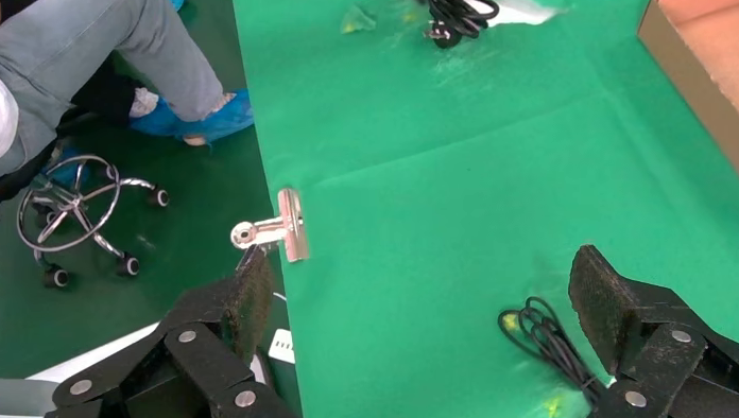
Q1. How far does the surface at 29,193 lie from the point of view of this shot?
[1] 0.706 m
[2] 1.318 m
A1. [2] 1.318 m

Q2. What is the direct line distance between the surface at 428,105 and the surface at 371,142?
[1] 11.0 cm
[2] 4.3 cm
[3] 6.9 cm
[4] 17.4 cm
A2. [3] 6.9 cm

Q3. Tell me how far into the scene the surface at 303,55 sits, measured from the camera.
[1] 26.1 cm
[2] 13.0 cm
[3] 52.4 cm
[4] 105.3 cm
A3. [3] 52.4 cm

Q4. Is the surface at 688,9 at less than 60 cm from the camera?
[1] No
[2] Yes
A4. [2] Yes

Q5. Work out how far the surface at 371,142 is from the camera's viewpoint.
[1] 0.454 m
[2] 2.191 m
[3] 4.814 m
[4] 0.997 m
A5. [1] 0.454 m

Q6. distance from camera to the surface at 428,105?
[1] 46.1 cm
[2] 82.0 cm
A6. [1] 46.1 cm

